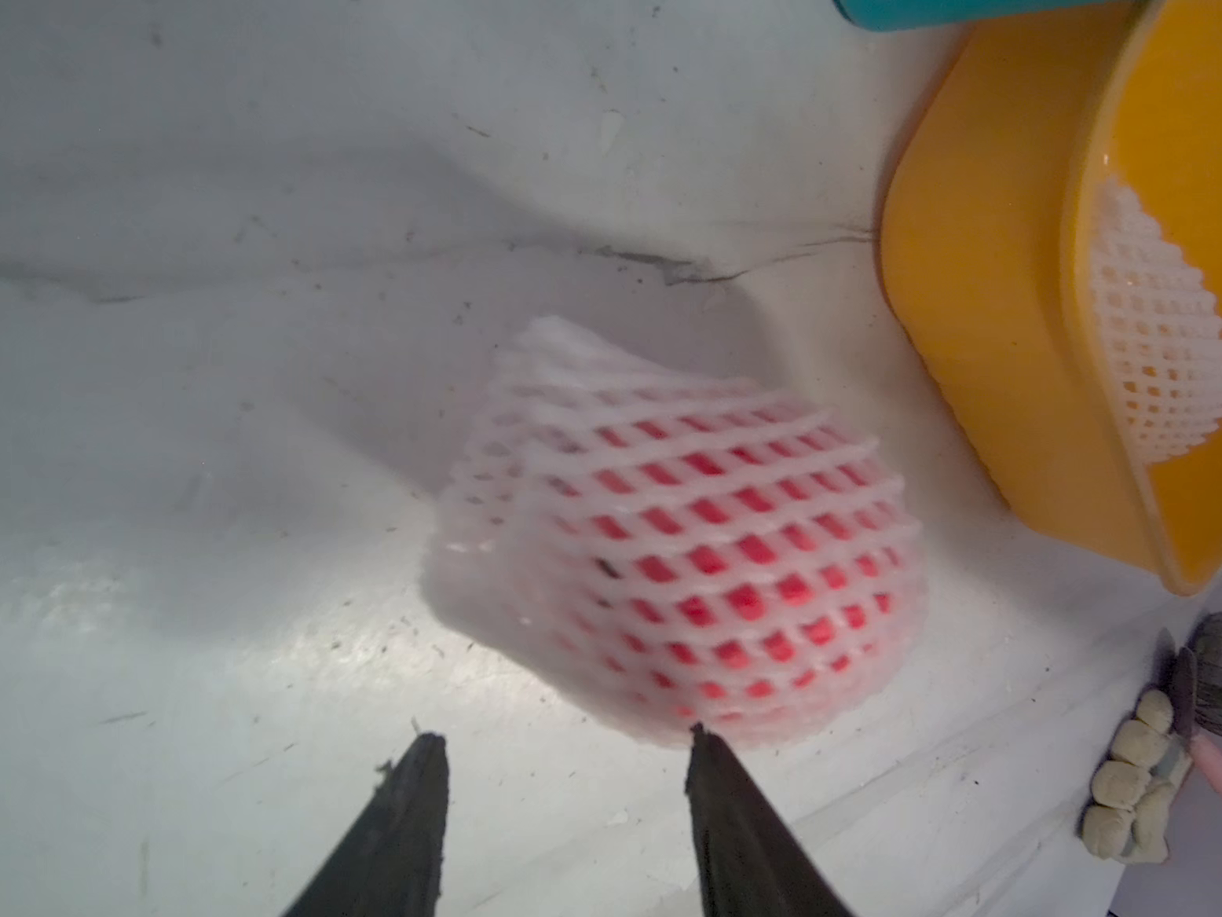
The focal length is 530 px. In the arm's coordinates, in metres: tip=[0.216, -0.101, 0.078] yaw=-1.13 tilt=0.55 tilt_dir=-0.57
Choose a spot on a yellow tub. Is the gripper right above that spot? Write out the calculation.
Yellow tub: pixel (1178, 96)
Going straight down, the gripper lands at: (473, 616)
Gap right in the image ≈ 0.286 m
Gap up in the image ≈ 0.164 m
Image right, in the arm's axes = (cos(yaw), sin(yaw)) = (cos(-1.13), sin(-1.13)) = (0.427, -0.904)
Image up, in the arm's axes = (-sin(yaw), cos(yaw)) = (0.904, 0.427)
Move = gap right × image right + gap up × image up = 0.286 × (0.427, -0.904) + 0.164 × (0.904, 0.427) = (0.270, -0.189) m
Target = tip + move = (0.216, -0.101) + (0.270, -0.189) = (0.486, -0.290) m
Length of the move = √(0.270² + (-0.189)²) = 0.330 m
Lined up (within 0.02 m)? 0.330 ≥ 0.02, so no
